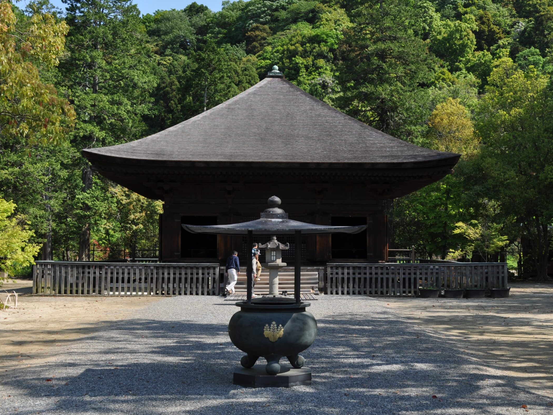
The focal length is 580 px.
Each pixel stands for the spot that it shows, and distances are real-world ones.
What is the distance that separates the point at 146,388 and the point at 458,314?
10.4m

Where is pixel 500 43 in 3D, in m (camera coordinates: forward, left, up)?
(67.63, -26.17, 19.14)

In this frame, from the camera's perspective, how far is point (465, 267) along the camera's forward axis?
65.1 ft

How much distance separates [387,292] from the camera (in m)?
19.6

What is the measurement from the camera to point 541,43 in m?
65.5

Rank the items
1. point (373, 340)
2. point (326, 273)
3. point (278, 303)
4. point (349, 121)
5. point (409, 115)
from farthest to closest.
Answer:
point (409, 115) → point (349, 121) → point (326, 273) → point (373, 340) → point (278, 303)

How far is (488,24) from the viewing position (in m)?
74.6

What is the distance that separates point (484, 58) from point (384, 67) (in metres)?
32.6

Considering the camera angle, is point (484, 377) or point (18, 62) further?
point (18, 62)

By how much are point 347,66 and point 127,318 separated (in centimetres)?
2987

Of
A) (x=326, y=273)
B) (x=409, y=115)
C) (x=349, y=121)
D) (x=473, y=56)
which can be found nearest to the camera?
(x=326, y=273)

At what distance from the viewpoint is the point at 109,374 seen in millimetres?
7598

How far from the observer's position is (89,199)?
32.4 meters

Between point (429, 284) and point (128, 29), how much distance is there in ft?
82.8

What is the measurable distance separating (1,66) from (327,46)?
179ft

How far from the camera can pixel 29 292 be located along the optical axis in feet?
68.4

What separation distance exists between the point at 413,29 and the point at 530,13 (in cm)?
2951

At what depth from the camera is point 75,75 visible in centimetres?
3375

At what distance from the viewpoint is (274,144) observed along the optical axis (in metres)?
21.8

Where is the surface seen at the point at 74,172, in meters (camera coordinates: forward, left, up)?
(34.00, 11.91, 2.05)

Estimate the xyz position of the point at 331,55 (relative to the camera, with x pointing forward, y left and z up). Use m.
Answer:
(61.59, -5.85, 16.15)

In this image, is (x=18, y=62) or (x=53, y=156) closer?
(x=18, y=62)

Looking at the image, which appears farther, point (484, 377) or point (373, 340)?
point (373, 340)
